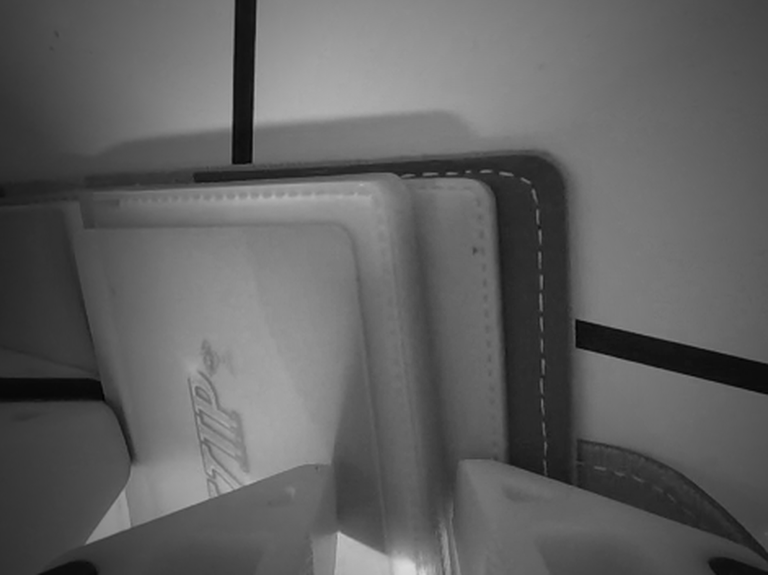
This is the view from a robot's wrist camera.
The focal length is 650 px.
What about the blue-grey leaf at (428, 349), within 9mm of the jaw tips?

no

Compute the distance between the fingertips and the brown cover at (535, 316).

33mm

